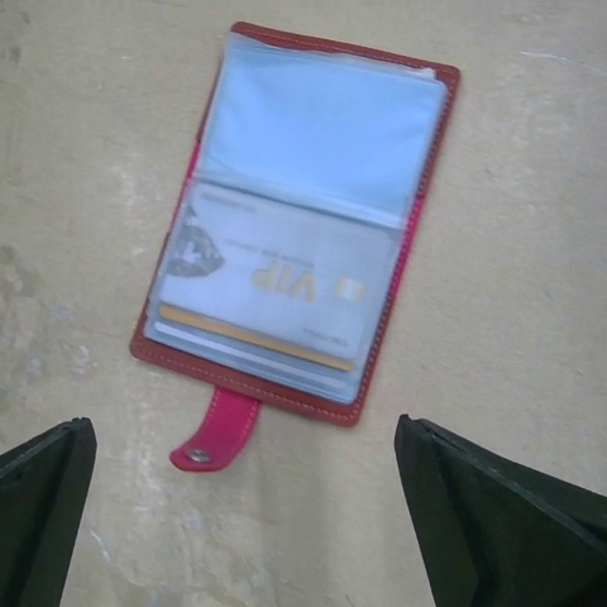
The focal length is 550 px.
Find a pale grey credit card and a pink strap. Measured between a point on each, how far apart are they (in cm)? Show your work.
Pale grey credit card: at (277, 268), depth ~ 22.9 cm
Pink strap: at (214, 445), depth ~ 21.7 cm
Gap across the image ~ 7.5 cm
Depth gap = 22.9 - 21.7 = 1.2 cm
Straight-line distance = sqrt(gap across the image**2 + depth gap**2) = sqrt(7.5**2 + 1.2**2) = 7.6 cm
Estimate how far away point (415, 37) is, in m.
0.243
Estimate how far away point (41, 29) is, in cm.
27.2
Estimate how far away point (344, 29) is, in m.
0.248
